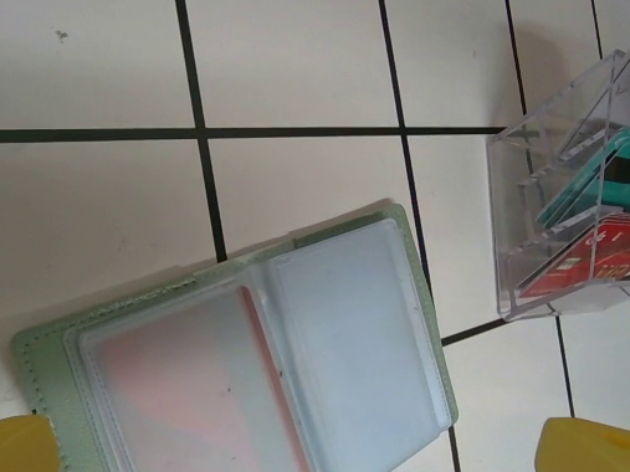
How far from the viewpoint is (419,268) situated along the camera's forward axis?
0.23 metres

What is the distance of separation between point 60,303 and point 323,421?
4.04 inches

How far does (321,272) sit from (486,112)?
0.14m

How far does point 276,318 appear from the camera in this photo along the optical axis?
6.98 inches

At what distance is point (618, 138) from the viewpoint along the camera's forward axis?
0.22 m

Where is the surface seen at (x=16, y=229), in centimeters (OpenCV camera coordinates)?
(-8.6, -0.2, 13.7)

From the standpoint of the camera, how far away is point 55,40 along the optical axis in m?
0.15

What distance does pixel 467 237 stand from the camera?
0.814 ft

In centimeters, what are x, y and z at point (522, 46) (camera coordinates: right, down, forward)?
(11.9, -10.9, 29.4)

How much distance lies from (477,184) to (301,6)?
12.3 cm

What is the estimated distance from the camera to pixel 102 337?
0.14m

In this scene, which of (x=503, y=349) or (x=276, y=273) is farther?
(x=503, y=349)

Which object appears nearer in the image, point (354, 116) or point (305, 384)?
point (305, 384)

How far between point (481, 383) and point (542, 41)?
20.7cm

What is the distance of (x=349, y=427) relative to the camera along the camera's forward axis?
0.621 feet

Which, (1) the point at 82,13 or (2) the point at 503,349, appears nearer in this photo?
(1) the point at 82,13

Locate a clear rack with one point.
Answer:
[512,210]

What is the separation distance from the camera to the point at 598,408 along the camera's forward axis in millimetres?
299
